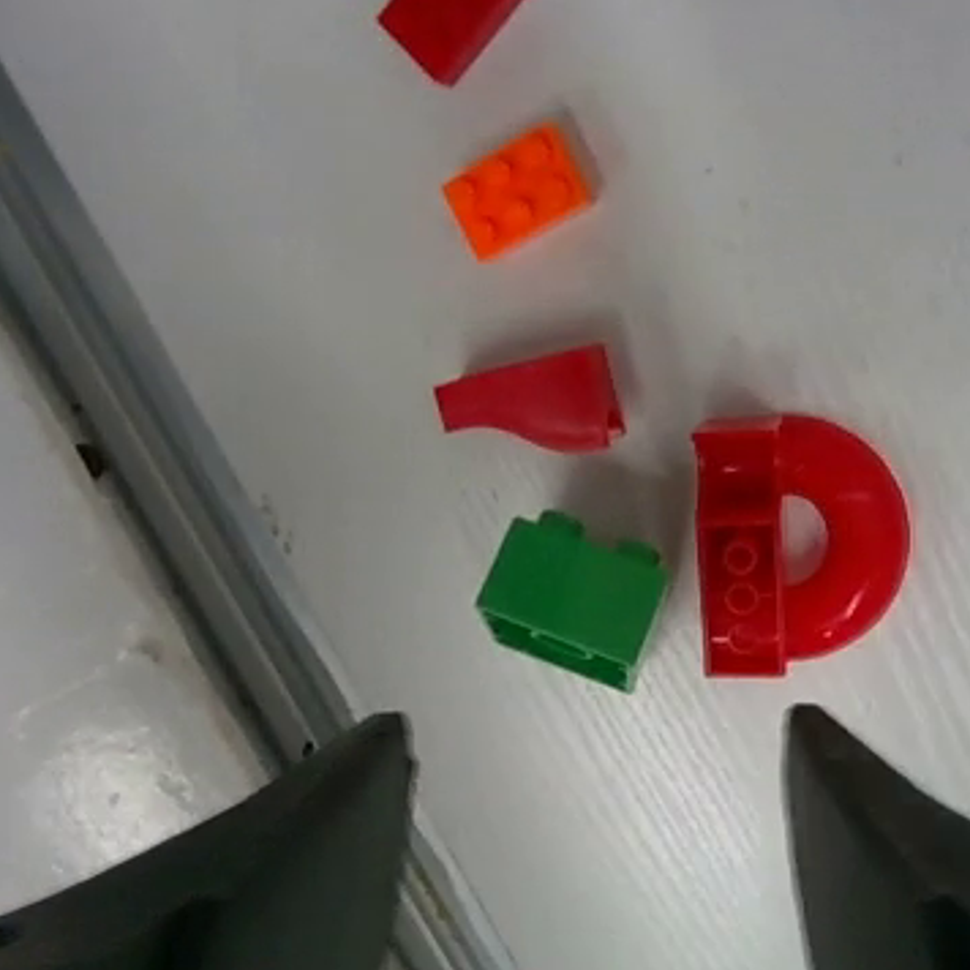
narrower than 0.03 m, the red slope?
Yes.

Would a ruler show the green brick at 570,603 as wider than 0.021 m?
Yes.

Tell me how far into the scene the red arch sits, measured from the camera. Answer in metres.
Approximately 0.22 m.

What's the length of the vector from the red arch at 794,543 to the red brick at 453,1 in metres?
Approximately 0.12 m.

